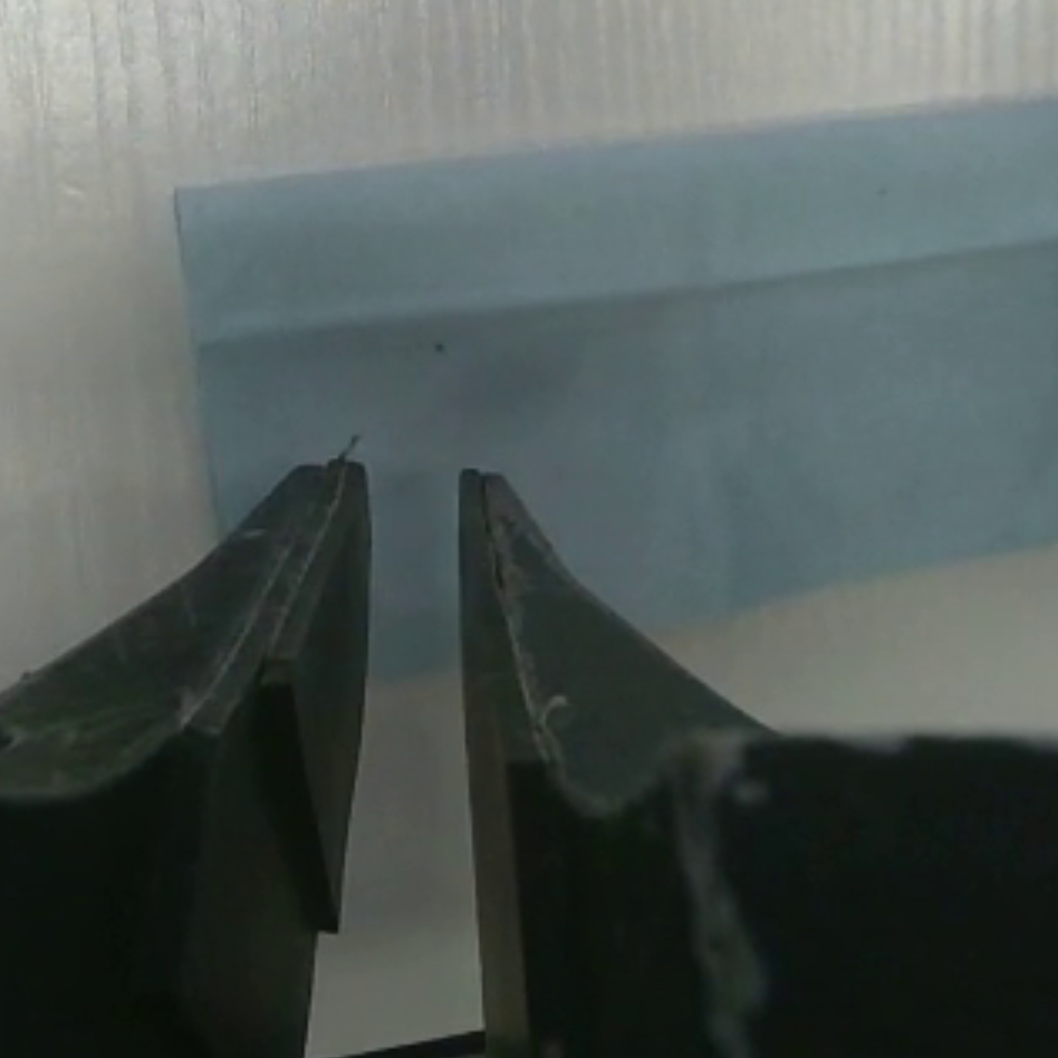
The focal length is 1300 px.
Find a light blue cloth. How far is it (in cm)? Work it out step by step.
Position in the image: (771, 366)
Edge pixels: (649, 146), (699, 616)
Apparent size = sqrt((699 - 649)**2 + (616 - 146)**2) = 473 px
Physical size ~ 6.9 cm
Distance from the camera = focal length * physical size / apparent size = 1300 * 6.9 / 473 = 19.0 cm
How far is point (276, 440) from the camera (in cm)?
17.5
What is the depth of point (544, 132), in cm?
17.8
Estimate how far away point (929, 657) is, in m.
0.201
